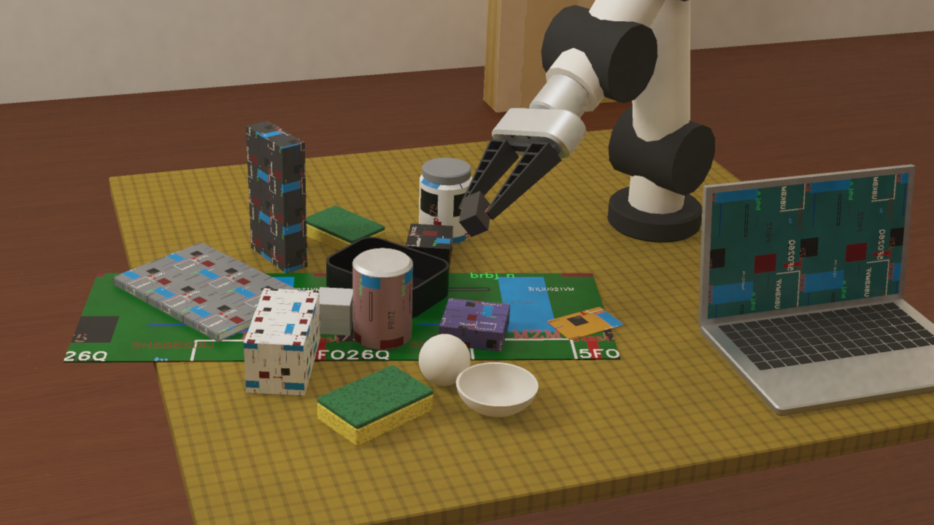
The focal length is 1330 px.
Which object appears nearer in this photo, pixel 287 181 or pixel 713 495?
pixel 287 181

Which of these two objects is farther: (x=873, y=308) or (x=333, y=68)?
(x=333, y=68)

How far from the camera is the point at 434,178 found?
188.7cm

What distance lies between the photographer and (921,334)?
5.652 ft

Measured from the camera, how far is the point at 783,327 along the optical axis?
1.727 metres

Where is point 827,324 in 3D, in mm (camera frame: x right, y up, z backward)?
(471, -81, -1738)

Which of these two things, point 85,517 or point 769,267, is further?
point 85,517

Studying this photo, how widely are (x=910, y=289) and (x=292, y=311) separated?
2151 millimetres

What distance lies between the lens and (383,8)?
14.809 feet

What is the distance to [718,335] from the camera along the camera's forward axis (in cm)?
170.5

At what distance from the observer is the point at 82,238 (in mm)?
3401

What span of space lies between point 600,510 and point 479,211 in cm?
96.9

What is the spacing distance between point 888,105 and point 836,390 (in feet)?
10.349

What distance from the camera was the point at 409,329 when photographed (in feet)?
5.476

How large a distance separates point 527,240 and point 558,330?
0.893 feet

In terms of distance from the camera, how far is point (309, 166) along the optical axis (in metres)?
2.178

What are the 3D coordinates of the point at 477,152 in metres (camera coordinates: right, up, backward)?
(0.018, 0.186, -2.256)

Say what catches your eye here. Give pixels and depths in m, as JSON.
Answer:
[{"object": "sponge", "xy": [374, 405], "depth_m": 1.501}, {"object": "box", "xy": [282, 342], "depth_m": 1.534}]
